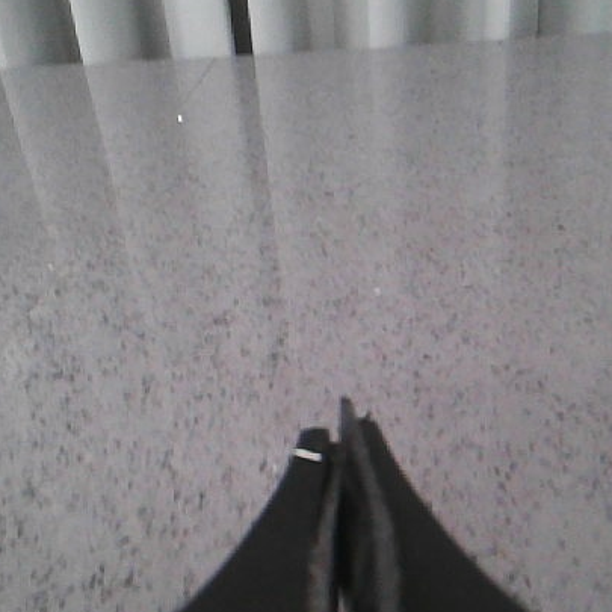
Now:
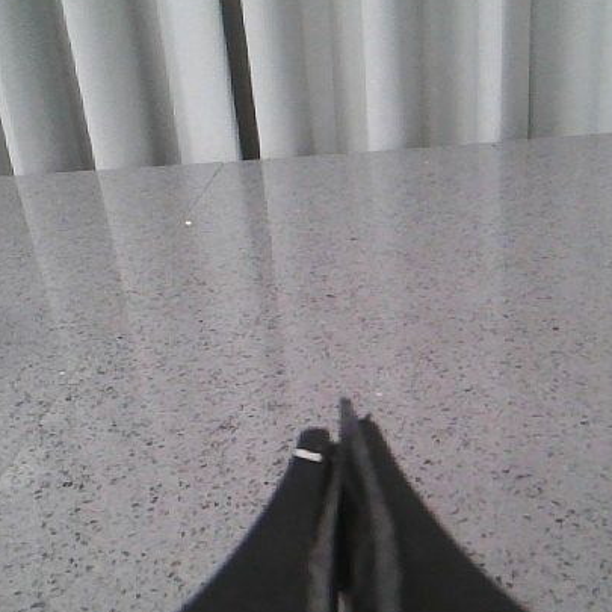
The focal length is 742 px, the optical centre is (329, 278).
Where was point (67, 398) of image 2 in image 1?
[56, 291]
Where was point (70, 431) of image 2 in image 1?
[59, 323]
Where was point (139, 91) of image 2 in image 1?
out of view
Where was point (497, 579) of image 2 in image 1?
[496, 470]
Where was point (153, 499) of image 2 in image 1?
[145, 390]
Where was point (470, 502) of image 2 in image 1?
[469, 396]
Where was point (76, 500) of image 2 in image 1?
[66, 391]
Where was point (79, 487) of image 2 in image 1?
[69, 378]
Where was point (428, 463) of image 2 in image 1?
[426, 357]
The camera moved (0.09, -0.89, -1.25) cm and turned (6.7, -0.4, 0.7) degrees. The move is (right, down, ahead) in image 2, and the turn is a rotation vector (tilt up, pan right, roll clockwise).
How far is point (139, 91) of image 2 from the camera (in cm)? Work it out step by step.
Match in image 1: out of view, so can't triangulate
Depth by eye ≈ 77.2 cm
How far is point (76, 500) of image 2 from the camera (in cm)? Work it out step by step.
Match in image 1: (66, 391)
Lens distortion: small
Without the rotation = (66, 391) rotated by (-6.7, 0.4, -0.7) degrees = (67, 485)
Disparity in y = 485 - 500 = -15 px
Pixels from centre = 485 - 278 = 207 px
Depth = (focal length * move down - pixels from centre * move ahead) / disparity = (742 * (-0.89) - 207 * (-1.25)) / (-15) = (-660.38 - (-258.75)) / (-15) = -401.63 / (-15) = 26.8 cm
